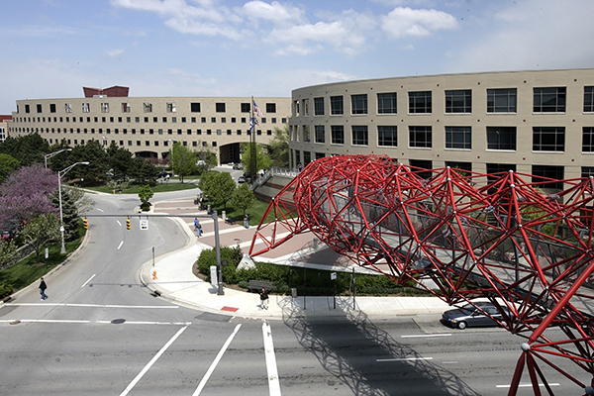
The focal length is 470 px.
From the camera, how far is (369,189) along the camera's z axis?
75.7ft

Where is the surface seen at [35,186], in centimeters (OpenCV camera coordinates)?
(-2869, -125, 5134)

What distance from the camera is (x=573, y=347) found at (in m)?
24.0

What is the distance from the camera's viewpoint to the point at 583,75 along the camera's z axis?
39.3m

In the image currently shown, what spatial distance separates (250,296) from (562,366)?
1840 centimetres

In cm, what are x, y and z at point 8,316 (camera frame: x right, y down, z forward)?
(-1794, 736, 2914)

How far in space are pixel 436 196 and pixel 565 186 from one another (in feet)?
86.2

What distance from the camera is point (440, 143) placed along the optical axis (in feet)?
153

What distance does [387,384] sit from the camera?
1948 centimetres

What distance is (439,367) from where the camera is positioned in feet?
69.0

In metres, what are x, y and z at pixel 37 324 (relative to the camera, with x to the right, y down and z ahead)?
(-15.34, 7.45, 27.67)

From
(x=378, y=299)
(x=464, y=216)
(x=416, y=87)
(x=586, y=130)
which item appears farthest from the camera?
(x=416, y=87)

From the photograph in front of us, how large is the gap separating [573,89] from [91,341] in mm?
41162

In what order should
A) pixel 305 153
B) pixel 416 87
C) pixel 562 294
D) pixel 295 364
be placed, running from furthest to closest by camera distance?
pixel 305 153
pixel 416 87
pixel 295 364
pixel 562 294

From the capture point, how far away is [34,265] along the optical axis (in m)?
39.6

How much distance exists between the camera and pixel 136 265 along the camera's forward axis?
3934 centimetres

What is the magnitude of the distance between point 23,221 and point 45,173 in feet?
30.1

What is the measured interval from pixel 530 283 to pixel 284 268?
65.4 ft

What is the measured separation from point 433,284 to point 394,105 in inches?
913

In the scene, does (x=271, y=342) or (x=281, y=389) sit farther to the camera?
(x=271, y=342)

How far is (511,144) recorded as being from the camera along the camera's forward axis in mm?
43469

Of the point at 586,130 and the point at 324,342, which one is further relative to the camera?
the point at 586,130

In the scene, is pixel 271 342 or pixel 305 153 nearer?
pixel 271 342
